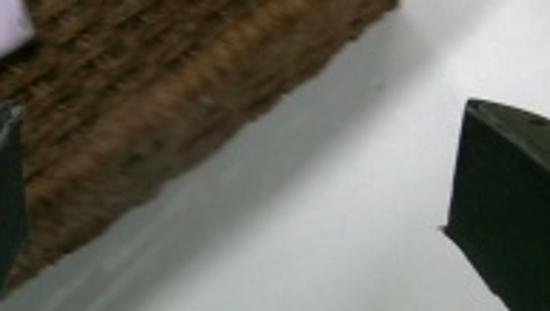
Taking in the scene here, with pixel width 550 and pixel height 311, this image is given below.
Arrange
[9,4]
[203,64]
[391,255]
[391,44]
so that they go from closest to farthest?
[203,64]
[9,4]
[391,255]
[391,44]

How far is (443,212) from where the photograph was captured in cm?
24.9

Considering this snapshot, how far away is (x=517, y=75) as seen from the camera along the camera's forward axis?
0.270m

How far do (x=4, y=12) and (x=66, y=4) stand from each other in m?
0.025

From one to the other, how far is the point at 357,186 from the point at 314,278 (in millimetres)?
38

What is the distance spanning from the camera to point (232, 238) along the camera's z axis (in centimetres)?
22.7

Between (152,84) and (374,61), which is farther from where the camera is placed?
(374,61)

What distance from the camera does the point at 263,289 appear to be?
8.90 inches

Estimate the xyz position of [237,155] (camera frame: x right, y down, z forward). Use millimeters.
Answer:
(-15, 0, 235)

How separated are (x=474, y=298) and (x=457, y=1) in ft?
0.396

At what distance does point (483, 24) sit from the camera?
0.272 metres

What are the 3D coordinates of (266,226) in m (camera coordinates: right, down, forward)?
(-0.004, 0.026, 0.231)

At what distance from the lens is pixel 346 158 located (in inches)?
9.64

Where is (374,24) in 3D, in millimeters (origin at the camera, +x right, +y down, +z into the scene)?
(40, -55, 261)

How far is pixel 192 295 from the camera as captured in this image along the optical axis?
220mm

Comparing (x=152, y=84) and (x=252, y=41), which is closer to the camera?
(x=252, y=41)

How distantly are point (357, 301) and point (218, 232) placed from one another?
5.5 cm

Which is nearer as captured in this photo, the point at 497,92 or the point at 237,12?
the point at 237,12

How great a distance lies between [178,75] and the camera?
119 mm

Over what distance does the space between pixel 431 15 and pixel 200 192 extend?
0.407 feet

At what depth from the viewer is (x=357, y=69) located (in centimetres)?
25.4

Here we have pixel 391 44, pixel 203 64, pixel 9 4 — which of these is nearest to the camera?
pixel 203 64

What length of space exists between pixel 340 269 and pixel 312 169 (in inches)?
1.47
